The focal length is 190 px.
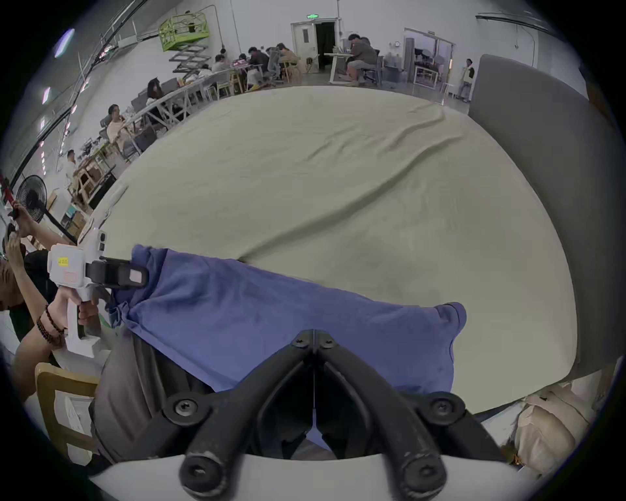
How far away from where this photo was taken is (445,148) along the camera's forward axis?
404mm

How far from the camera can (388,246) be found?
25.7cm

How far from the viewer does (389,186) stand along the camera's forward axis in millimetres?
319

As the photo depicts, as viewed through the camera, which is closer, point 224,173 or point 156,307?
point 156,307

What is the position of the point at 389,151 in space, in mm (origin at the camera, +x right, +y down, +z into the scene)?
(186, -242, 386)

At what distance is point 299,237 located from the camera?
0.904 ft

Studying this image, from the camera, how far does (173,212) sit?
343 millimetres

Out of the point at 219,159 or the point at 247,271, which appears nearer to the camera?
the point at 247,271

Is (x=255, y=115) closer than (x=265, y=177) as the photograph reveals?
No

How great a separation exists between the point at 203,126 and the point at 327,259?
2.945 feet

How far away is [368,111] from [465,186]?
47.2 centimetres

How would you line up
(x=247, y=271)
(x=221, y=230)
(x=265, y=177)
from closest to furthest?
(x=247, y=271) < (x=221, y=230) < (x=265, y=177)

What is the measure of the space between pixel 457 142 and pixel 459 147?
42 mm

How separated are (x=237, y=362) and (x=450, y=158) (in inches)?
25.17

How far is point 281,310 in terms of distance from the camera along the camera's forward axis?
0.217 metres

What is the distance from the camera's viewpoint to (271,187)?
340 mm

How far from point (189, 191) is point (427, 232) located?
513 millimetres

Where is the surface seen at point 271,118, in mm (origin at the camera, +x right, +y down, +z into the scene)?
(-151, -486, 557)

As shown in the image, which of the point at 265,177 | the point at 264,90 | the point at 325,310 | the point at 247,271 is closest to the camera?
the point at 325,310

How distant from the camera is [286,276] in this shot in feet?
0.819

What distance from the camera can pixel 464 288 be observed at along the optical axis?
8.33 inches

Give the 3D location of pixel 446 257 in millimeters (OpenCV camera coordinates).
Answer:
(207, 10, 239)

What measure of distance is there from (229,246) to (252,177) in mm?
174
